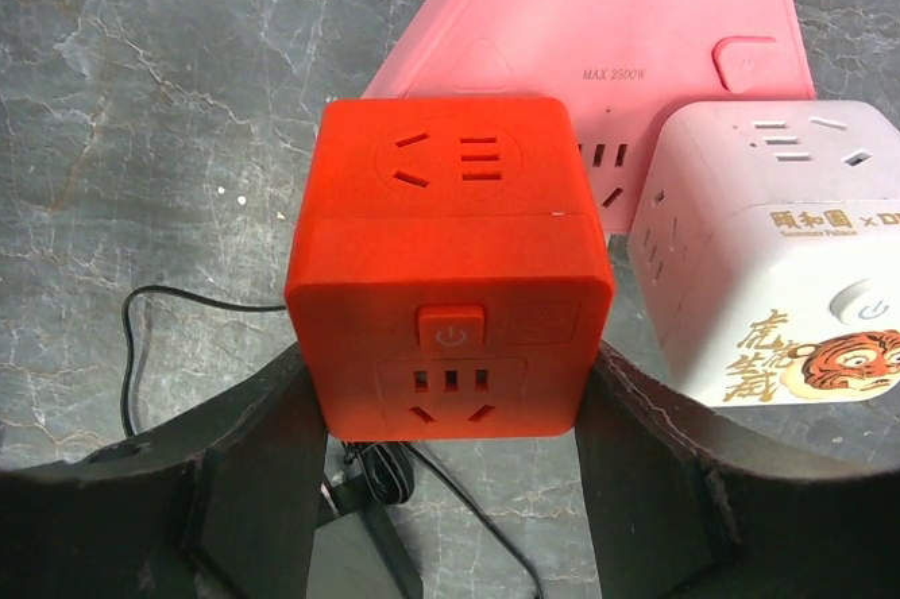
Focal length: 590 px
<question>Which side of the white charger needs a block so the red cube socket can't slide sideways into it, left or right, from the camera's view?</question>
<answer>left</answer>
<question>A point one quarter of the way from the red cube socket toward the white charger lies on which side of the red cube socket, right or left?</question>
<answer>right</answer>
